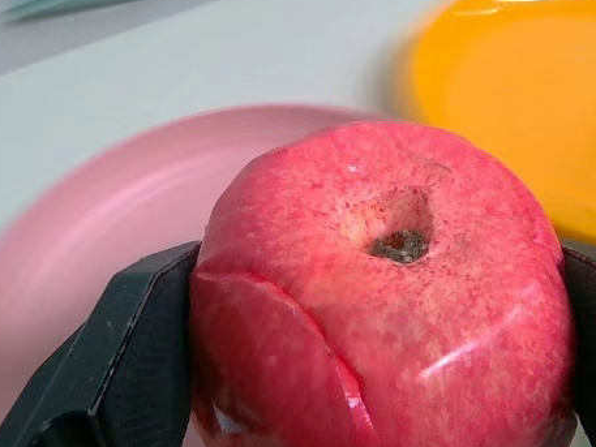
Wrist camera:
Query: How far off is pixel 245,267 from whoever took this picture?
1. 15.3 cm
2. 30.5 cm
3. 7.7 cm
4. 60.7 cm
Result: 3.
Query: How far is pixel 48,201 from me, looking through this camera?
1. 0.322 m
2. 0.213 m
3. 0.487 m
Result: 2.
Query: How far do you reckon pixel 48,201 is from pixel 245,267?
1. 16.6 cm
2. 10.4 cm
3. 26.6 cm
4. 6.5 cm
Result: 1.
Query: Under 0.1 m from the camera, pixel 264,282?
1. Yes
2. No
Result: 1.
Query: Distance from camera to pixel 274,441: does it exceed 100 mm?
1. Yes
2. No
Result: 2.
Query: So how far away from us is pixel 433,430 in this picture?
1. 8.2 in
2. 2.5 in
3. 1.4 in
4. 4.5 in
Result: 2.
